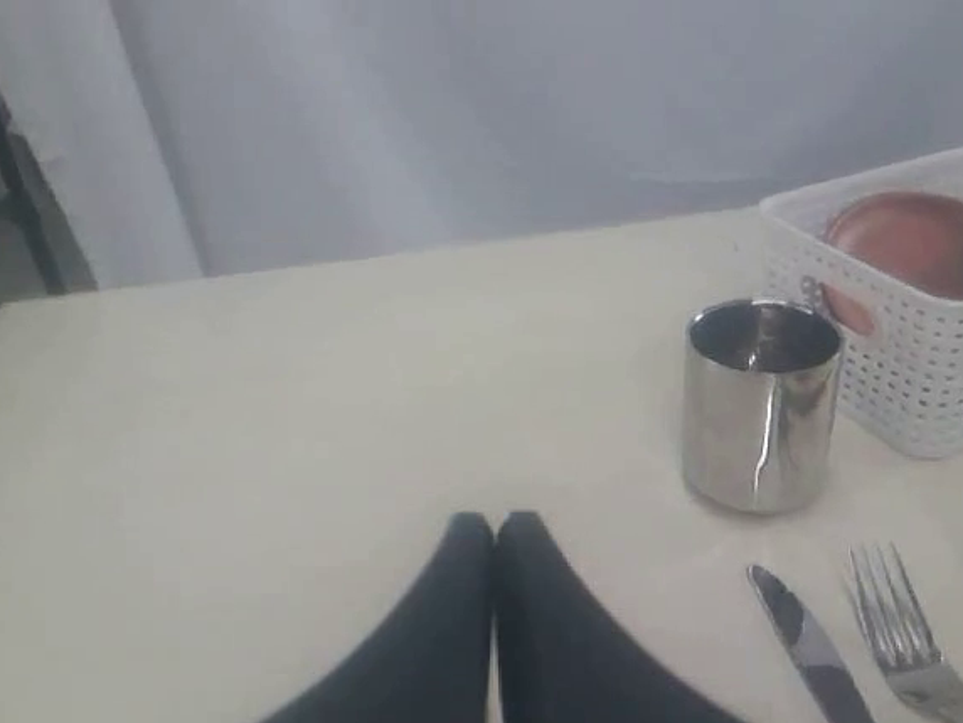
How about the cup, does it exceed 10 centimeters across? no
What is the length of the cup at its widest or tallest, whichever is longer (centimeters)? 9.8 centimeters
